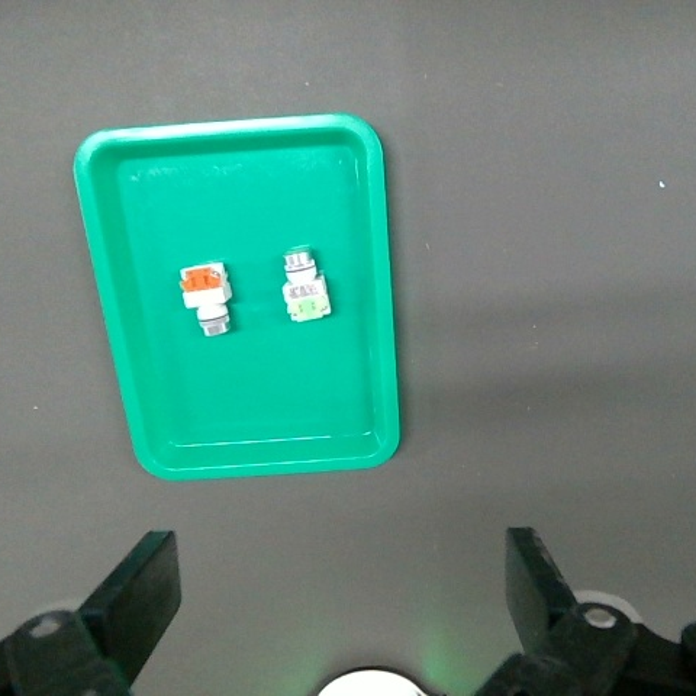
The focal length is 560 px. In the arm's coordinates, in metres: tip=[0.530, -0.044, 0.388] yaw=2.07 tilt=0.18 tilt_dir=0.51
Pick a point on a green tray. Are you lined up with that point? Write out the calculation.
Green tray: pixel (280, 395)
Where the gripper would land: (367, 310)
Error right in the image ≈ -0.091 m
Error up in the image ≈ -0.087 m
Image right, in the arm's axes = (cos(yaw), sin(yaw)) = (cos(2.07), sin(2.07)) = (-0.479, 0.878)
Image up, in the arm's axes = (-sin(yaw), cos(yaw)) = (-0.878, -0.479)
Move = error right × image right + error up × image up = -0.091 × (-0.479, 0.878) + (-0.087) × (-0.878, -0.479) = (0.120, -0.038) m
Goal = tip + move = (0.530, -0.044) + (0.120, -0.038) = (0.650, -0.082) m
Length of the move = √(0.120² + (-0.038)²) = 0.126 m
Lined up (within 0.02 m)? 0.126 ≥ 0.02, so no
